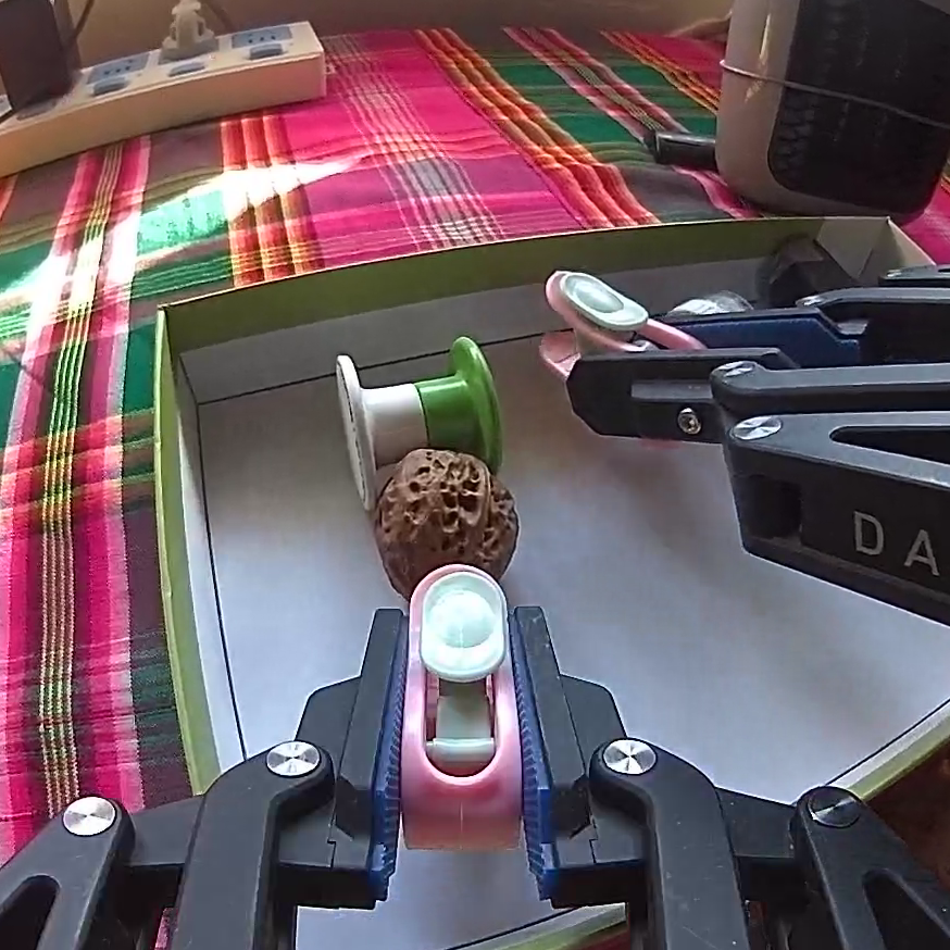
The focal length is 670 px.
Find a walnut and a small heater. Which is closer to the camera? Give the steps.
Walnut: at (445, 507), depth: about 12.4 cm
Small heater: at (849, 50), depth: about 18.8 cm
Depths: 12.4 < 18.8
Closer: walnut
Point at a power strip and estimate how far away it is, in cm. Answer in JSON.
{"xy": [137, 95], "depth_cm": 26.6}
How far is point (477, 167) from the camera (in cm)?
25.9
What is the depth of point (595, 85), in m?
0.336
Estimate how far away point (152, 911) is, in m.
0.062
